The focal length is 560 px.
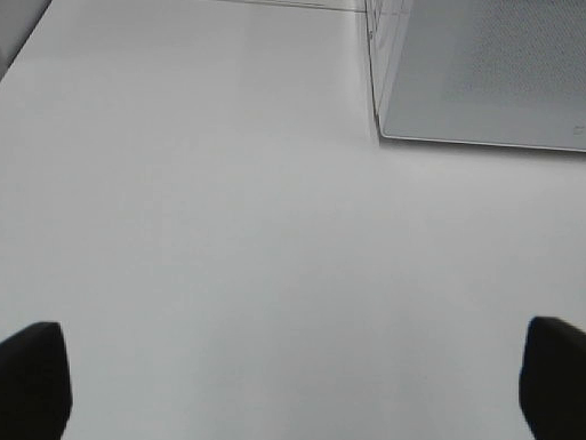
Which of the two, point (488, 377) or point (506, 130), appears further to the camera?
point (506, 130)

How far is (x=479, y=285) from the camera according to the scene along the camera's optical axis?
43.2 cm

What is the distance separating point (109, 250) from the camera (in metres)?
0.426

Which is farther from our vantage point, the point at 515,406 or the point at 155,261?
the point at 155,261

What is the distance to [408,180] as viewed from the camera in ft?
1.644

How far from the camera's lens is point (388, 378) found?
0.374 meters

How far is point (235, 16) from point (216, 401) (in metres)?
0.467

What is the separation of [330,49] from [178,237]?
1.008ft

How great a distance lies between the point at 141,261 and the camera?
42.2 cm

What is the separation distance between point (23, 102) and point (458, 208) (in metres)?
0.410

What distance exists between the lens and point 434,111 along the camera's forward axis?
493mm

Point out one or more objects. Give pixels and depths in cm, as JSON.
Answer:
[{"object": "table", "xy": [221, 191], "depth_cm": 47.7}]

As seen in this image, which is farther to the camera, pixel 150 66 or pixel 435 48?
pixel 150 66

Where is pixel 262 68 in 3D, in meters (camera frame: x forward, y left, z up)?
(0.599, 0.033, 0.162)

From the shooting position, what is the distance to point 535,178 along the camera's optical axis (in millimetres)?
510

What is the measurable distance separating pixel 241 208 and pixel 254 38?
25.8 cm

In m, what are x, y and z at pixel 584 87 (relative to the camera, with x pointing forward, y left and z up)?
(0.470, -0.242, 0.110)

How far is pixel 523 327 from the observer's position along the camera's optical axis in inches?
16.15
